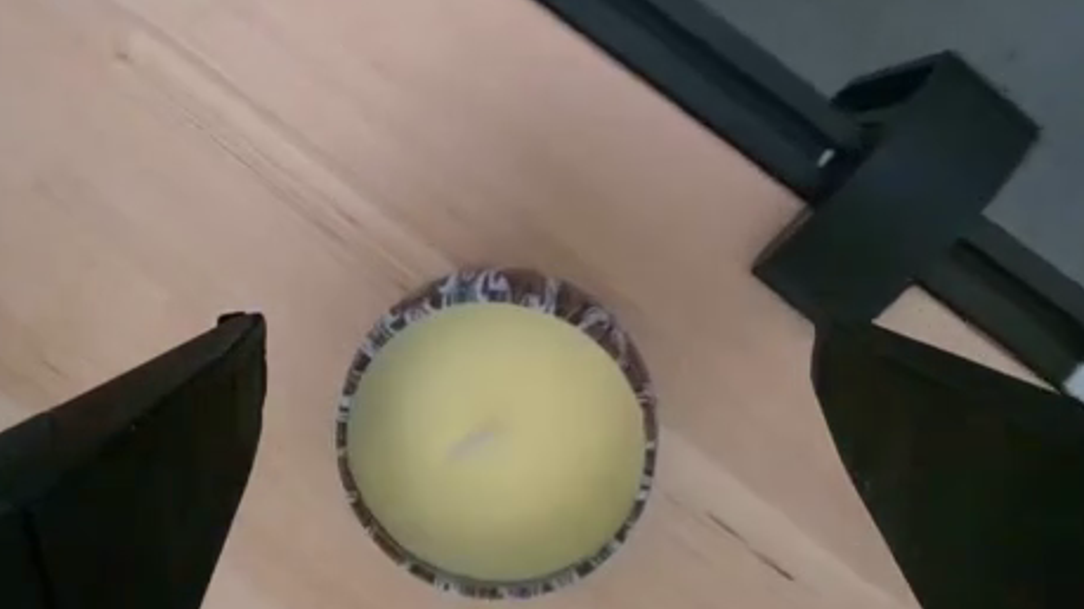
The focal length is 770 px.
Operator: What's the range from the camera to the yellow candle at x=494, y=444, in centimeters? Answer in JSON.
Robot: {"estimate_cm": 14.8}
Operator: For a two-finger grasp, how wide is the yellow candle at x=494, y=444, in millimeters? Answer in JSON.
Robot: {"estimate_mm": 60}
